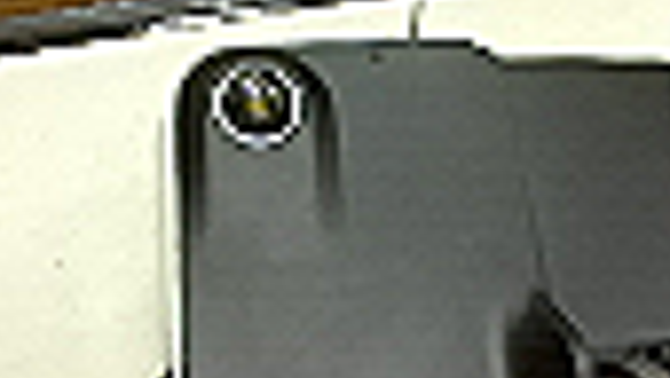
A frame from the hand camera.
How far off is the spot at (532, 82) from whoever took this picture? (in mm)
It's about 545 mm away.
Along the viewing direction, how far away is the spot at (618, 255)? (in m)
About 0.483 m from the camera.
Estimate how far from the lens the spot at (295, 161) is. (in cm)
Roughly 46.0 cm from the viewpoint.
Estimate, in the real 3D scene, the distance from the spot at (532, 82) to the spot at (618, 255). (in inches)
Looks like 6.0 in.
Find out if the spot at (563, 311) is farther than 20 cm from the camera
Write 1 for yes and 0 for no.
1
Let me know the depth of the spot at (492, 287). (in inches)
It's about 17.1 in away.
